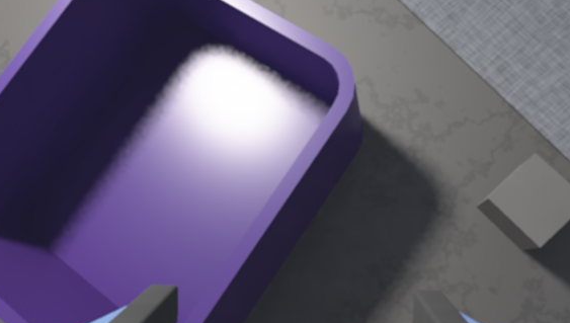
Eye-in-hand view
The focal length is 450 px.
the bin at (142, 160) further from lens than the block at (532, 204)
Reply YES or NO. YES
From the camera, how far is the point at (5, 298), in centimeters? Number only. 22
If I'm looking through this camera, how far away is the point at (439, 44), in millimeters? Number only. 281
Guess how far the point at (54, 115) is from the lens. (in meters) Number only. 0.28
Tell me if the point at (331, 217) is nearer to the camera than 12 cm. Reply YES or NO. NO
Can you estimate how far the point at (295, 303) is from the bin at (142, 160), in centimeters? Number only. 14
